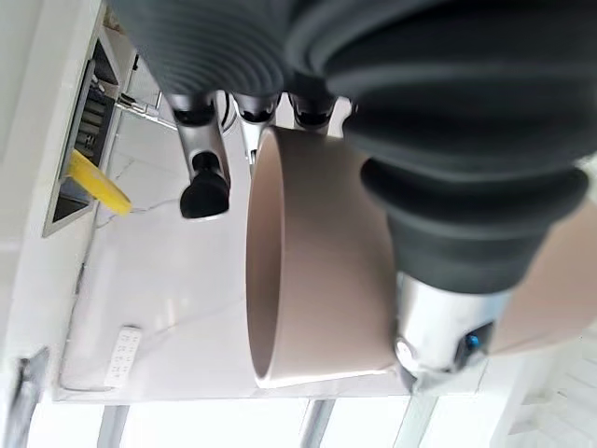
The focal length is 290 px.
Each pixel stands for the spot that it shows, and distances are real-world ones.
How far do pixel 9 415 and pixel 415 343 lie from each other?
0.76 metres

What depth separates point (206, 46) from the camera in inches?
2.72

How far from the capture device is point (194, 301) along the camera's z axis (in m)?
1.09

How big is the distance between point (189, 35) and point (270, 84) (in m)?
0.02

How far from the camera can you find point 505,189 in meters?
0.05

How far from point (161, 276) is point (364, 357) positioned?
106.3 centimetres

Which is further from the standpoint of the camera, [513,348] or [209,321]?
[209,321]

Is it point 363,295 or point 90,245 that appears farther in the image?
point 90,245

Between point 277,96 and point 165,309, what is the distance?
1.10 m

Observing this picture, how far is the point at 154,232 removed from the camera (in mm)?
973

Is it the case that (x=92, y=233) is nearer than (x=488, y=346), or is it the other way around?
(x=488, y=346)

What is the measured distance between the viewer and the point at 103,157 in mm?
766

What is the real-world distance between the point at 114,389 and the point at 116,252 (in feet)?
1.72

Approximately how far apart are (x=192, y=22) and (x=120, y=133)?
99.3 cm

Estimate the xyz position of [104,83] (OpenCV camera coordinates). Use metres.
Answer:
(-0.478, -0.377, 0.699)

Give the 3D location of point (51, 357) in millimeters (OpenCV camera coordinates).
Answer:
(-700, 328, 803)

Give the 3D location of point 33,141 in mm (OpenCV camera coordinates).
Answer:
(-360, -131, 384)

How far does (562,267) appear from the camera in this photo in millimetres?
106

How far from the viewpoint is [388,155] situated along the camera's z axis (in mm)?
57

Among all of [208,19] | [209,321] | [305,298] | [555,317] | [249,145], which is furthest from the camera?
[209,321]

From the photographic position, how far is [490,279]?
6.3 centimetres

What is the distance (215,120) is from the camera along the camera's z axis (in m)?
0.13

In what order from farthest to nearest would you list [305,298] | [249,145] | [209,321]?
1. [209,321]
2. [249,145]
3. [305,298]
